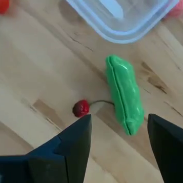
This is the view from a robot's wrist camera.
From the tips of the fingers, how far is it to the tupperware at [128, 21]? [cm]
12.6cm

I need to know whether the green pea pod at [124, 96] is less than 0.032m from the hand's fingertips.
No

